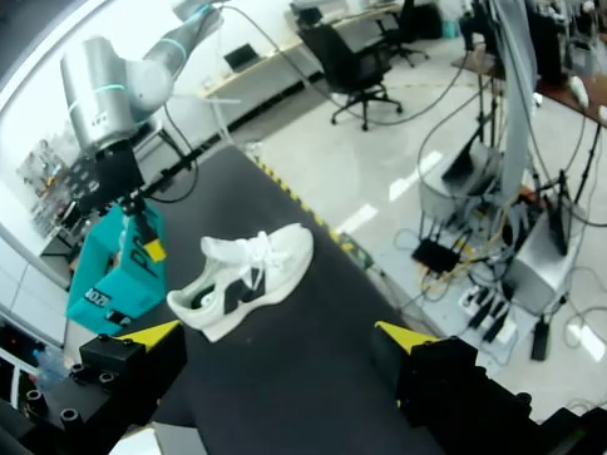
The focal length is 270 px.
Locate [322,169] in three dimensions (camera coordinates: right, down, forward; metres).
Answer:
(0.150, -0.435, 1.970)

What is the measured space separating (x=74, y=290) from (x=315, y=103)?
2.950 meters

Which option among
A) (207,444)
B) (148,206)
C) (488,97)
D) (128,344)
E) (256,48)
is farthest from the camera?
(256,48)

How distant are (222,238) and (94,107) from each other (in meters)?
0.455

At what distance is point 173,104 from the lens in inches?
103.86

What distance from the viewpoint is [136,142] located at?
233.3 centimetres

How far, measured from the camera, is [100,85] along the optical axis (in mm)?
248

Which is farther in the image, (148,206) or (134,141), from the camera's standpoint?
(134,141)

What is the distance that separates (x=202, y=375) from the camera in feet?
1.369

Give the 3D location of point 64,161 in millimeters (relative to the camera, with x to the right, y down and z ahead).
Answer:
(-2651, -752, 1992)

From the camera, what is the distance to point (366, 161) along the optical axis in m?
1.835

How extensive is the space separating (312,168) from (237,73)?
1457mm

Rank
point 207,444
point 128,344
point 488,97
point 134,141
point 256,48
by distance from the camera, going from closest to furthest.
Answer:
point 128,344
point 207,444
point 488,97
point 134,141
point 256,48

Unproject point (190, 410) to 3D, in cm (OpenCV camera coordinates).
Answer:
(-20.1, 34.2, 37.2)

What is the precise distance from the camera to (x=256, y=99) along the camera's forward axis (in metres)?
3.210

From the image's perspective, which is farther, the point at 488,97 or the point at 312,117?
the point at 312,117

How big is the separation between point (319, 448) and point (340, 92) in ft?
7.369

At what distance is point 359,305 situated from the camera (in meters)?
0.410

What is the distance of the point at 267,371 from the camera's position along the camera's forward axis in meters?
0.388

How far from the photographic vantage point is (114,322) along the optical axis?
0.556 m

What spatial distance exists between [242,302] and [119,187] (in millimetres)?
284

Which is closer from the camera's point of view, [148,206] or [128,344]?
[128,344]

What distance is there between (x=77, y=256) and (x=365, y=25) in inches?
202.00
